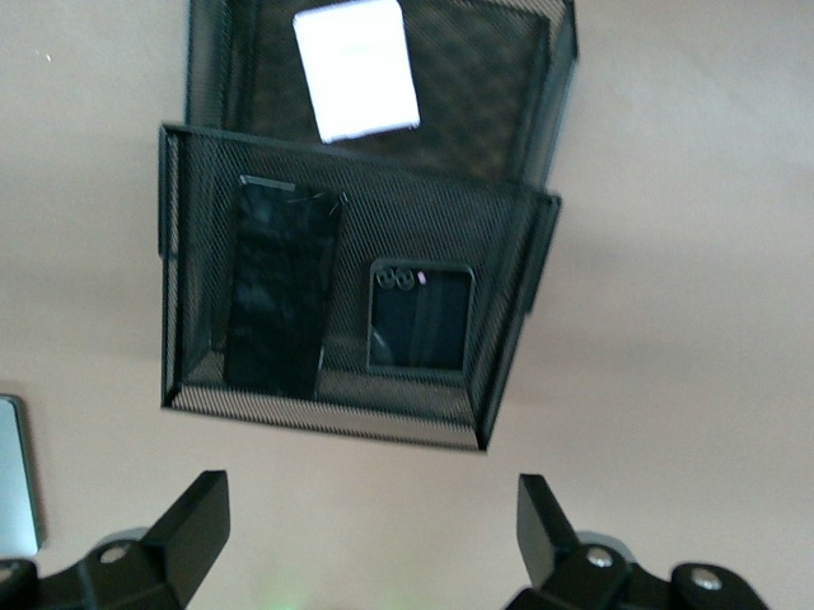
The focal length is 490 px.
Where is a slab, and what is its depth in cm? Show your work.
Location: (281, 286)
Edges: (232, 284), (330, 296)
Apparent size = sqrt((330 - 232)**2 + (296 - 284)**2) = 99 px
Physical size ~ 6.9 cm
Distance = focal length * physical size / apparent size = 490 * 6.9 / 99 = 34.2 cm
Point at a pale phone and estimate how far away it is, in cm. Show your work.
Location: (358, 70)
Edges: (305, 78), (409, 58)
Apparent size = sqrt((409 - 305)**2 + (78 - 58)**2) = 106 px
Physical size ~ 7.5 cm
Distance = focal length * physical size / apparent size = 490 * 7.5 / 106 = 34.7 cm
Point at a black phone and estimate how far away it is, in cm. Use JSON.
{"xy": [420, 319], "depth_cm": 35.2}
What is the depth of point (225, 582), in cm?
61.6
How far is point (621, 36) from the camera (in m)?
0.419
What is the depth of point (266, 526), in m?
0.587
